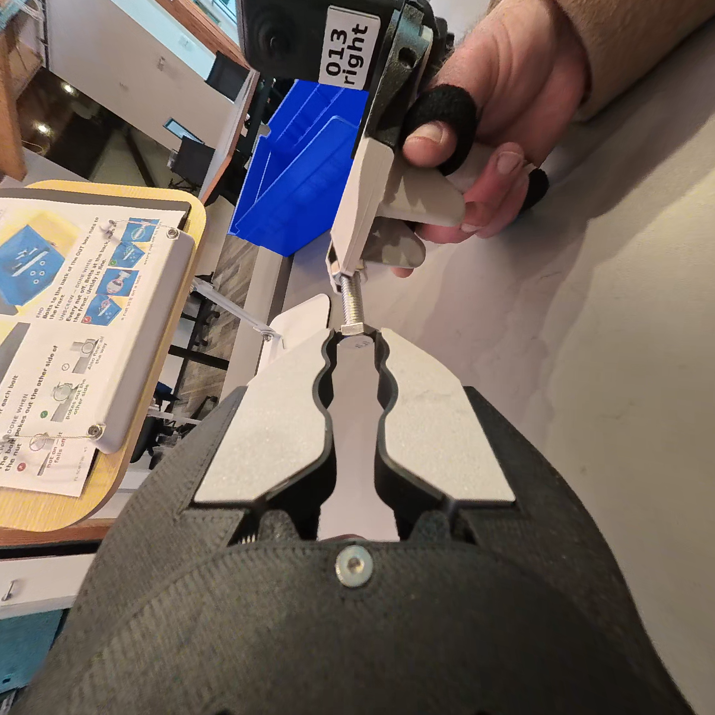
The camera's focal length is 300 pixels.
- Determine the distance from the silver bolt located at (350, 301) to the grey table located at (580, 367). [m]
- 0.133 m
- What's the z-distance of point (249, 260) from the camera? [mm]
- 3550 mm
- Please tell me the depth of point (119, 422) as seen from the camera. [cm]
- 24.4 cm
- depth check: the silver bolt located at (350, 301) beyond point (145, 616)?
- Yes
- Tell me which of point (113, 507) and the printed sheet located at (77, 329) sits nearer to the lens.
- The printed sheet located at (77, 329)
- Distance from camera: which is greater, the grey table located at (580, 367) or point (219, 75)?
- Point (219, 75)
